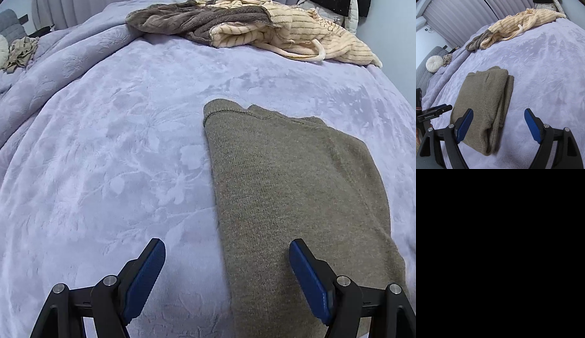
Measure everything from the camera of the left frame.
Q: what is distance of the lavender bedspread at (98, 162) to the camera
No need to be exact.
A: around 221 mm
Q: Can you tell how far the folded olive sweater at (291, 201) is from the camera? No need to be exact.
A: around 148 mm
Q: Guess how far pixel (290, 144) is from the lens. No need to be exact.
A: around 194 mm
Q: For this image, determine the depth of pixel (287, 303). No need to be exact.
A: around 104 mm
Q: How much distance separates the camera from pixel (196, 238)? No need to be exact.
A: around 179 mm
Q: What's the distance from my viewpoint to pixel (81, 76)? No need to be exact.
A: around 349 mm
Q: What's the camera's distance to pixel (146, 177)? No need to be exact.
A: around 213 mm
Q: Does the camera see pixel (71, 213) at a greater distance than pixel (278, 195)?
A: yes
